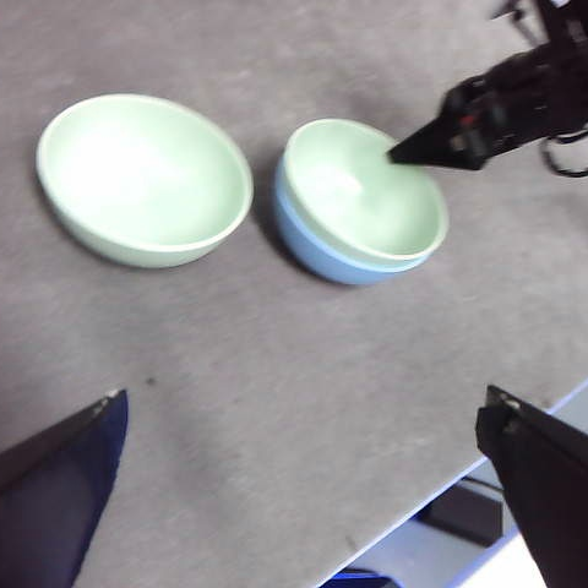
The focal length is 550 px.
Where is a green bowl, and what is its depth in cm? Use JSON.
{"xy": [376, 208], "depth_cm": 48.4}
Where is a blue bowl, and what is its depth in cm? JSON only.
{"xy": [330, 263], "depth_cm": 40.5}
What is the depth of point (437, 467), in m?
0.400
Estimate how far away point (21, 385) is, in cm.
32.5
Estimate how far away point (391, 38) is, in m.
0.702
